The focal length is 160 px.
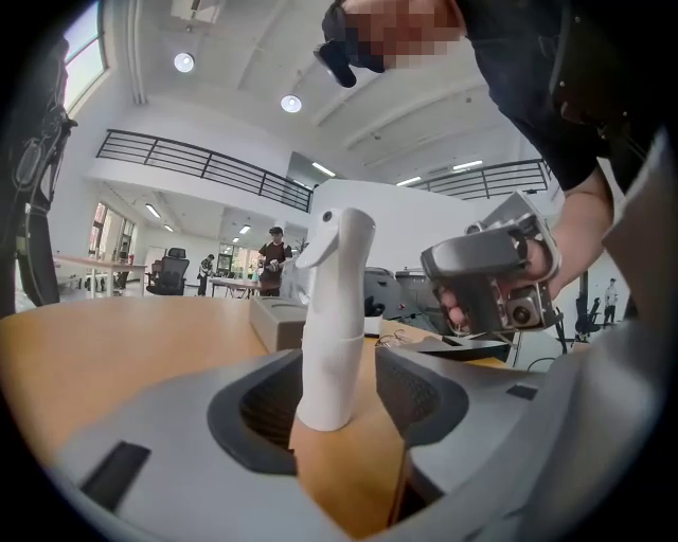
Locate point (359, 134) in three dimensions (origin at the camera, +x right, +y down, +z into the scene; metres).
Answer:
(0.896, -5.638, 5.566)

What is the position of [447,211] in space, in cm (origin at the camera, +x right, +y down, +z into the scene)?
(193.3, -101.1, 242.2)

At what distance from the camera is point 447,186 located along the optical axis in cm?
419.1

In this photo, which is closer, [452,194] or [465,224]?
[465,224]

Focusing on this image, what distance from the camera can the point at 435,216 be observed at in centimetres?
256.7

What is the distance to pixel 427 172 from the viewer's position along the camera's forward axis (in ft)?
22.448

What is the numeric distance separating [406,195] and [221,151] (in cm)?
555.6

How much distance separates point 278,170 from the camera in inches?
200.23

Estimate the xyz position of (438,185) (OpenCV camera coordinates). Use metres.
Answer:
(3.165, -2.625, 4.270)

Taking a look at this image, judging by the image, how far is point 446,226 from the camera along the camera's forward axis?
2.420 meters

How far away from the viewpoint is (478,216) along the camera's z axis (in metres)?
3.339

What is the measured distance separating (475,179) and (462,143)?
3.225 metres

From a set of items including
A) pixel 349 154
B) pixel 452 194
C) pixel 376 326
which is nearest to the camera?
pixel 376 326

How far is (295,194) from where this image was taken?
5.722 m

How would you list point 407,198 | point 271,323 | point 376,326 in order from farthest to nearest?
point 407,198
point 376,326
point 271,323

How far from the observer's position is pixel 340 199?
456.8 cm

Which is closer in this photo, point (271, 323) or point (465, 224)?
point (271, 323)

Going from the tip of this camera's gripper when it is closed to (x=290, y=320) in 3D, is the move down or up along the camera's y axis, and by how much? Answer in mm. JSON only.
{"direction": "down", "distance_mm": 58}

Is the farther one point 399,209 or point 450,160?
point 450,160

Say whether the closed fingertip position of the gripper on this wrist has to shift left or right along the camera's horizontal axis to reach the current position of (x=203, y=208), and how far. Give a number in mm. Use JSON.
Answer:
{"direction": "left", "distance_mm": 4348}

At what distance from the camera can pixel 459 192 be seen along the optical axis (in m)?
3.930

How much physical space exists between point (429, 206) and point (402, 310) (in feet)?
8.068

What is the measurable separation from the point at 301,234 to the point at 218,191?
343.5 centimetres

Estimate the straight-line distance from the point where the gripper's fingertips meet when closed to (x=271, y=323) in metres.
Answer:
0.276

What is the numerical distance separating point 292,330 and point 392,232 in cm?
326.4

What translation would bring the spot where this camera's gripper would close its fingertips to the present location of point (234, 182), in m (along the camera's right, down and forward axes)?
(-3.262, -2.744, 4.035)

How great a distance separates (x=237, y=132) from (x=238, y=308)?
6.553m
